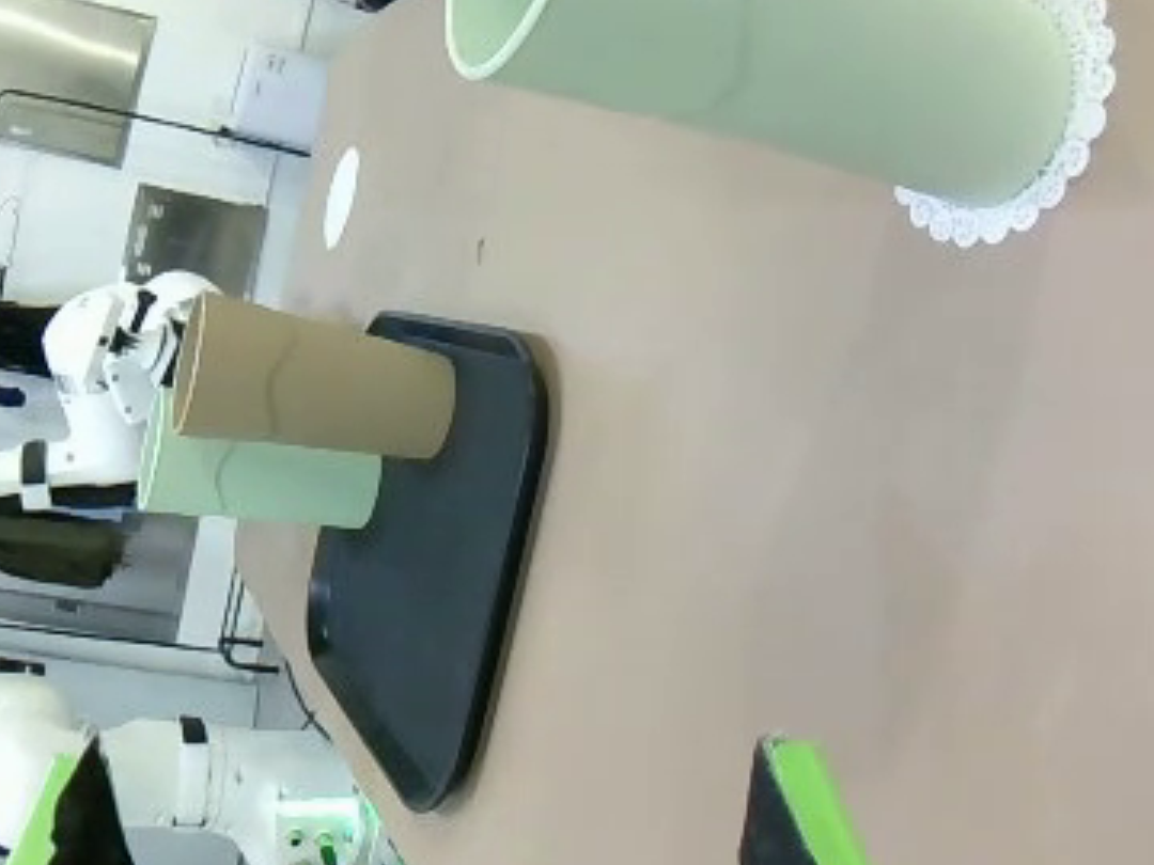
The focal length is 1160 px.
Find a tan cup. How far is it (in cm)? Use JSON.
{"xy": [264, 373], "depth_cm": 63.9}
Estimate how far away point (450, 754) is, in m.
0.588
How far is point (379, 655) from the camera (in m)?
0.739
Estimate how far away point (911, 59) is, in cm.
25.6
